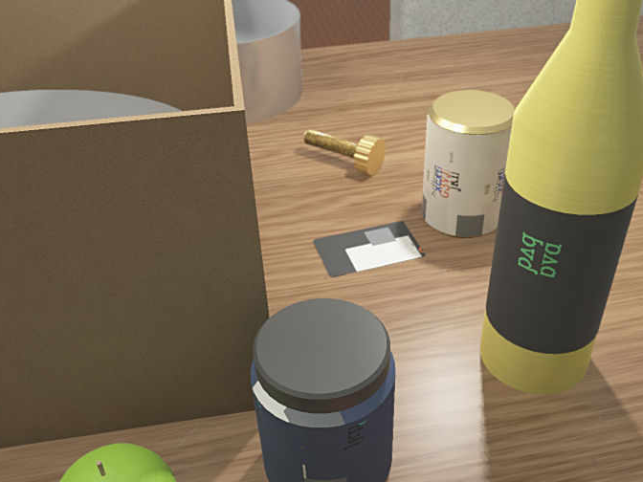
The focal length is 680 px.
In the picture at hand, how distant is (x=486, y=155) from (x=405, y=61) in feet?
1.313

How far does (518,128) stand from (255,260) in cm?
16.2

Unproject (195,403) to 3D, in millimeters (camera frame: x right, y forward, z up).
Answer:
(-81, 446, -105)

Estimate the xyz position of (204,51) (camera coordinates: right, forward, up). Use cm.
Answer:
(-10.4, 60.9, 16.8)

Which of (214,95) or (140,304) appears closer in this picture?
(140,304)

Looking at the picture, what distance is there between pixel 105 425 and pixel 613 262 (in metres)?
0.333

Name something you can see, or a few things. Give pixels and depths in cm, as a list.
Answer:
- bolt (362, 152): 66.2 cm
- can (466, 162): 54.7 cm
- jar (324, 393): 33.5 cm
- card (367, 249): 59.0 cm

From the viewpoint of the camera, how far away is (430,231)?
607 mm

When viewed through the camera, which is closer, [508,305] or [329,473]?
[329,473]

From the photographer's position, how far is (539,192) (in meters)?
0.371

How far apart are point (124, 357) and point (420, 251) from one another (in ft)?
0.892

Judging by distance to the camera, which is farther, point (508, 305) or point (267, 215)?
point (267, 215)

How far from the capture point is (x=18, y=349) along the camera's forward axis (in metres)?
0.397

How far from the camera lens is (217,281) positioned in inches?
15.26

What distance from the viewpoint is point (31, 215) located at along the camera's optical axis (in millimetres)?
345

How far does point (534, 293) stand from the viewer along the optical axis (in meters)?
0.409

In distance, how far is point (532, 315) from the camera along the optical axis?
42.0 centimetres

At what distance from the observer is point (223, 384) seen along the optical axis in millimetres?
440
